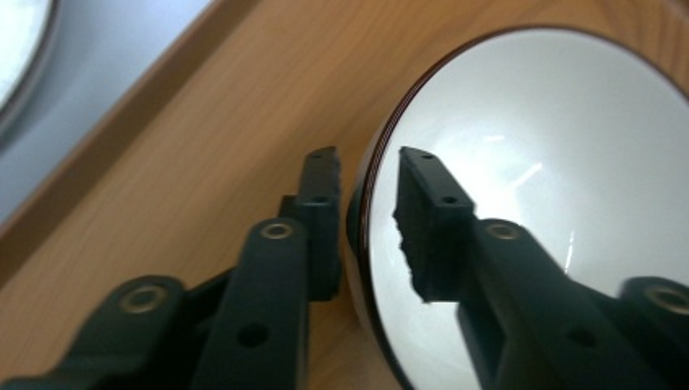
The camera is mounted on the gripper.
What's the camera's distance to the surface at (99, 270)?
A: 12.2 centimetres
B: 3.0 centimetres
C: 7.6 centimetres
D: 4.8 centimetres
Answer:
A
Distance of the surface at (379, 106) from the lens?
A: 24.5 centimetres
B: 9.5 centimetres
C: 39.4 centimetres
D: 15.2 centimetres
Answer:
D
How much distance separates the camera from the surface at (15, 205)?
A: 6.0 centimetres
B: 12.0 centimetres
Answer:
B
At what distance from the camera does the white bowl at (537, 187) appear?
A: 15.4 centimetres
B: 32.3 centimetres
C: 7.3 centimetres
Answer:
A
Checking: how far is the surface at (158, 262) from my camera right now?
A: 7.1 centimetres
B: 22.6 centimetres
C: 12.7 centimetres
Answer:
C
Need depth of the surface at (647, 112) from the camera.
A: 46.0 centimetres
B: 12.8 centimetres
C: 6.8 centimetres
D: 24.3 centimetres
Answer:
B
